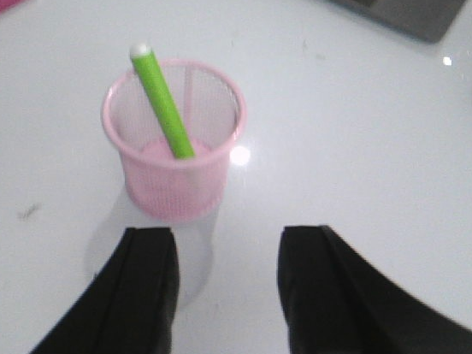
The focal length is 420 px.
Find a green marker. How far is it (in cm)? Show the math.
Location: (145, 64)
Edge pixels: (152, 106), (172, 97)
Size in the image = sqrt((172 - 152)^2 + (106 - 97)^2) = 22 px
True size ≈ 1.5 cm
Distance = focal length * true size / size in the image = 420 * 1.5 / 22 = 28.6 cm
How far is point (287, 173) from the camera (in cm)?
35.8
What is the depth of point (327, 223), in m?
0.33
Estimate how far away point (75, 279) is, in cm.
29.9
